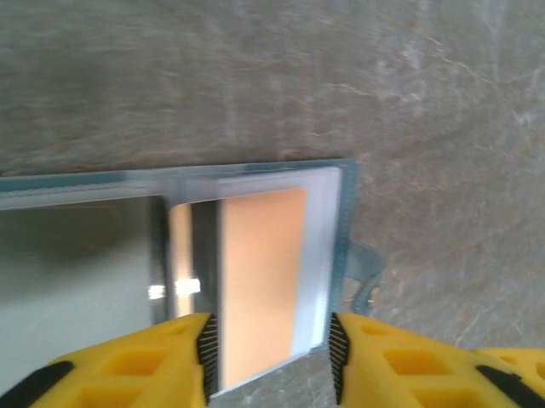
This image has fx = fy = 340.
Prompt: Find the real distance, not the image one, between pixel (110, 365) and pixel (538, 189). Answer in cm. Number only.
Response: 35.2

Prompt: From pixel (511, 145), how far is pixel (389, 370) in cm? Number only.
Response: 24.8

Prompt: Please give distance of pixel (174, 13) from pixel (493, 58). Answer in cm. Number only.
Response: 19.1

